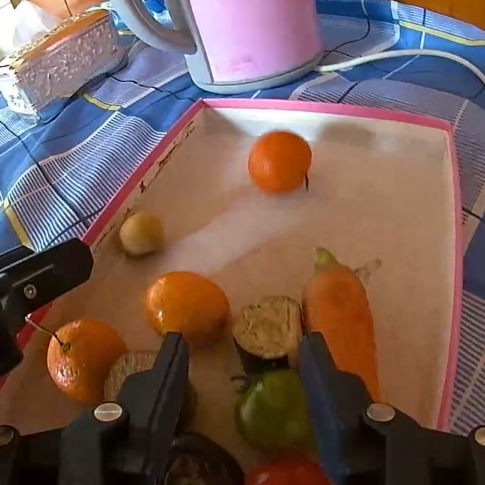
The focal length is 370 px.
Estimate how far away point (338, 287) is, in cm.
14.4
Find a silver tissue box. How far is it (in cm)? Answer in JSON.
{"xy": [82, 49], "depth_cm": 40.6}
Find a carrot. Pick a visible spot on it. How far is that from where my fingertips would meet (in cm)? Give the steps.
Where the fingertips would meet: at (245, 344), depth ≈ 12.9 cm
Carrot: at (336, 307), depth ≈ 14.0 cm
Ahead = object depth - fingertip depth = 14.0 - 12.9 = 1.1 cm
Right of the fingertips ≈ 3.5 cm
Down from the fingertips ≈ -1.1 cm
Distance = sqrt(ahead^2 + right^2 + down^2) = sqrt(1.1^2 + 3.5^2 + (-1.1)^2) = 3.8 cm
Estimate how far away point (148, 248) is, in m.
0.204
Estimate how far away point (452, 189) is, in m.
0.172
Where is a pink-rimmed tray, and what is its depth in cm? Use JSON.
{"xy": [383, 193], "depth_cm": 20.7}
